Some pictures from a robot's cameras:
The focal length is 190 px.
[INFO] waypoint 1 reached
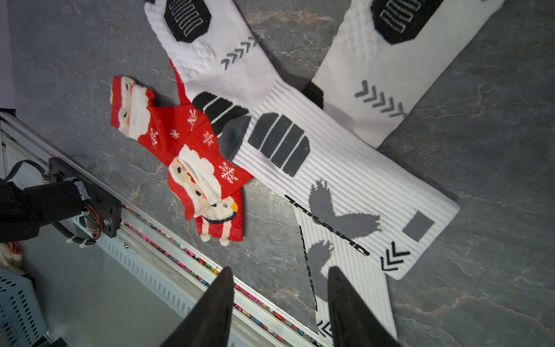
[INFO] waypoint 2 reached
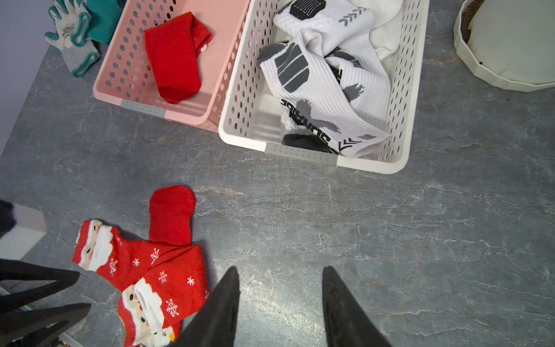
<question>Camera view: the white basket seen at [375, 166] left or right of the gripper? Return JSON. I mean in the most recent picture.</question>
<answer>{"answer": "right"}</answer>
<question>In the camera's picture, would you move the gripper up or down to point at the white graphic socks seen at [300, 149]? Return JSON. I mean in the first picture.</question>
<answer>{"answer": "up"}</answer>
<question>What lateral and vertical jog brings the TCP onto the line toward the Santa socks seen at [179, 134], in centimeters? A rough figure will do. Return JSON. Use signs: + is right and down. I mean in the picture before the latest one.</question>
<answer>{"right_cm": -13, "down_cm": -1}</answer>
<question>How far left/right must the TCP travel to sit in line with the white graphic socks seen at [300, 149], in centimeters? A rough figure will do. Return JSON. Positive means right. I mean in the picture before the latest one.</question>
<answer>{"right_cm": 2}</answer>
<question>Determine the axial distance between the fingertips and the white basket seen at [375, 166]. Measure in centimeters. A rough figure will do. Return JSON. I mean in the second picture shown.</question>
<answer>{"answer_cm": 11}</answer>
